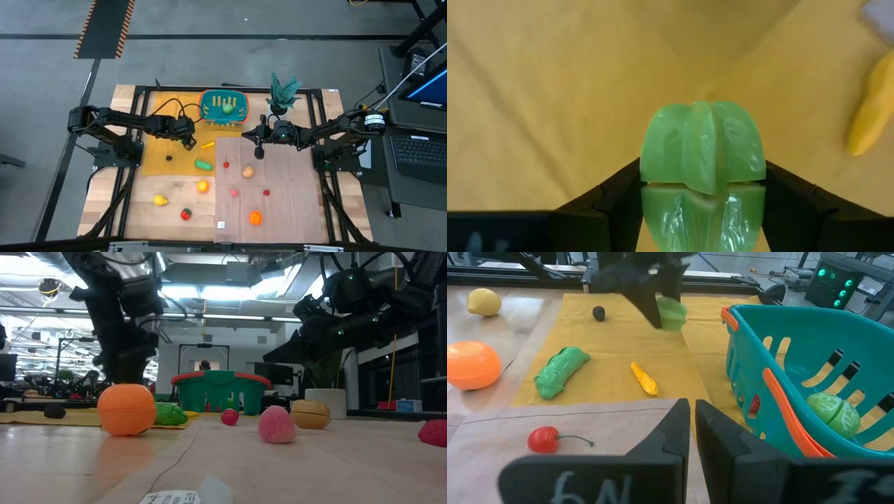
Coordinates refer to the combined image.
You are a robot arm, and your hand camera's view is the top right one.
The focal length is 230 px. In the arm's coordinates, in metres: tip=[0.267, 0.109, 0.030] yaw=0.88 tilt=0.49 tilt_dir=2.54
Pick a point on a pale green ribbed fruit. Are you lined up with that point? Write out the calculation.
Pale green ribbed fruit: pixel (702, 165)
Where the gripper would land: (693, 167)
Gap right in the picture ~ 0.002 m
Gap up in the picture ~ 0.002 m
Picture right, in the arm's axes = (cos(yaw), sin(yaw)) = (cos(0.88), sin(0.88)) = (0.637, 0.771)
Picture up, in the arm's axes = (-sin(yaw), cos(yaw)) = (-0.771, 0.637)
Move = gap right * picture right + gap up * picture up = 0.002 * (0.637, 0.771) + 0.002 * (-0.771, 0.637) = (0.000, 0.003) m
Target = tip + move = (0.267, 0.109) + (0.000, 0.003) = (0.267, 0.112) m
Length of the move = sqrt(0.000**2 + 0.003**2) = 0.003 m
Lined up (within 0.02 m)? 0.003 < 0.02, so yes
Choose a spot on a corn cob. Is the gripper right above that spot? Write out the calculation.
Corn cob: pixel (871, 109)
Where the gripper would land: (693, 167)
Gap right in the picture ~ 0.105 m
Gap up in the picture ~ 0.033 m
Picture right, in the arm's axes = (cos(yaw), sin(yaw)) = (cos(0.88), sin(0.88)) = (0.637, 0.771)
Picture up, in the arm's axes = (-sin(yaw), cos(yaw)) = (-0.771, 0.637)
Move = gap right * picture right + gap up * picture up = 0.105 * (0.637, 0.771) + 0.033 * (-0.771, 0.637) = (0.041, 0.102) m
Target = tip + move = (0.267, 0.109) + (0.041, 0.102) = (0.308, 0.211) m
Length of the move = sqrt(0.041**2 + 0.102**2) = 0.110 m
Lined up (within 0.02 m)? 0.110 >= 0.02, so no
